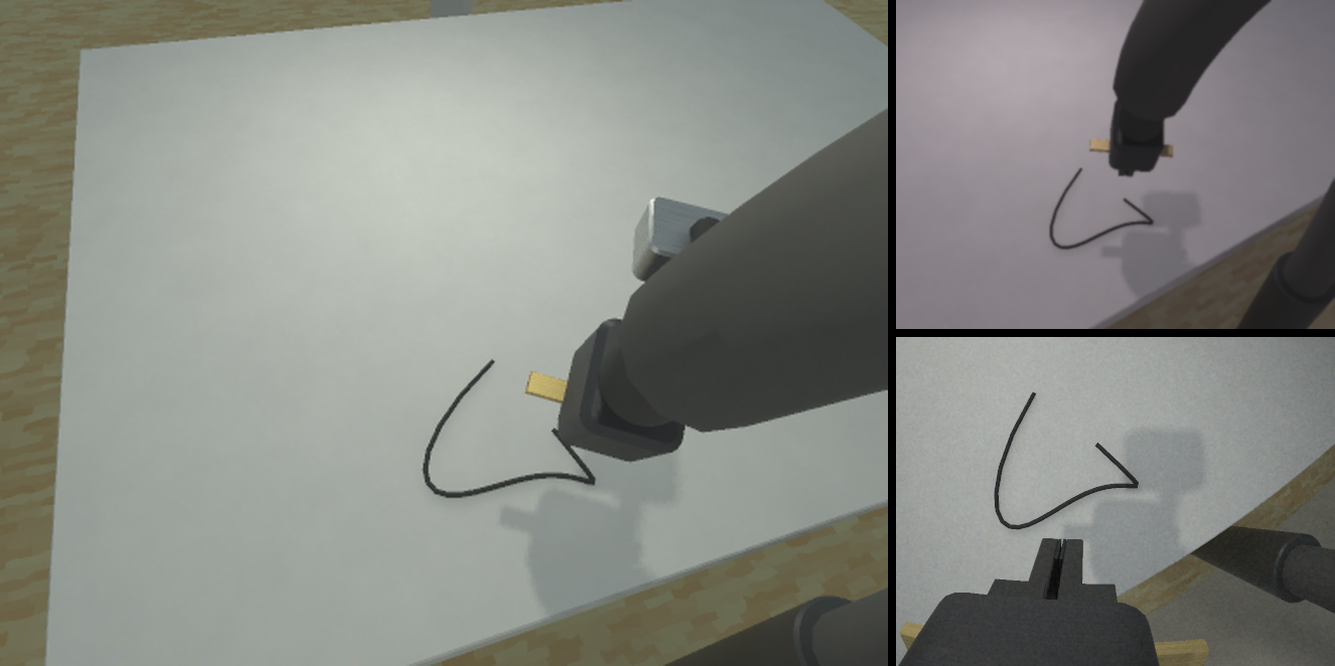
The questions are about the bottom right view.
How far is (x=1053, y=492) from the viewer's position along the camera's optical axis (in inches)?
12.61

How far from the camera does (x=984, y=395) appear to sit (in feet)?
1.05

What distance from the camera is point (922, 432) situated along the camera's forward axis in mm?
315

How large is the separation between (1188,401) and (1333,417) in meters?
0.24

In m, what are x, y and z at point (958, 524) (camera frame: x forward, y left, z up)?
(0.314, 0.189, -0.029)

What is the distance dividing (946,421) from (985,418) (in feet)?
0.20

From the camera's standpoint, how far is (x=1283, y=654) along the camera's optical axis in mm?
447

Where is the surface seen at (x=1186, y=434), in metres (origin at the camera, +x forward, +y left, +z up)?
(0.329, -0.085, 0.079)

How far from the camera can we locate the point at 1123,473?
1.064 ft

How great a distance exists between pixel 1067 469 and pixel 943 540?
18.2 centimetres

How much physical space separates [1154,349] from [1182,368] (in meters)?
0.04

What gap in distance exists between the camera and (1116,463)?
319 millimetres

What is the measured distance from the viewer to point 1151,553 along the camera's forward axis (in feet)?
1.06

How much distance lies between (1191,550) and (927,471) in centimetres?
34.2

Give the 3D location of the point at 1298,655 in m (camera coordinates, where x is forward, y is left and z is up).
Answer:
(0.415, -0.352, -0.284)

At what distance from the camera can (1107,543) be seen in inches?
12.64

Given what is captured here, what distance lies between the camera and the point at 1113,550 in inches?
12.64
